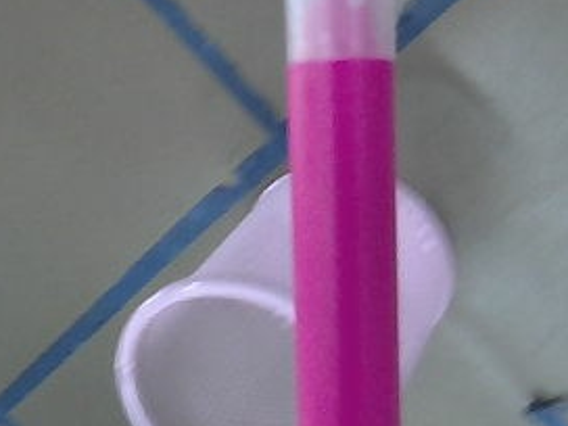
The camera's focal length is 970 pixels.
How much distance separates the camera from pixel (42, 1)?
A: 9.3 in
B: 23.5 in
C: 14.8 in
-> C
I'd like the distance from the camera to pixel (55, 59).
A: 15.1 in
B: 9.8 in
-> A
What's farther from the viewpoint: pixel (322, 107) or pixel (197, 387)?
A: pixel (197, 387)
B: pixel (322, 107)
-> A
In this picture, how far from the camera is pixel (97, 222)?
A: 33.2 in
B: 16.2 in
-> B
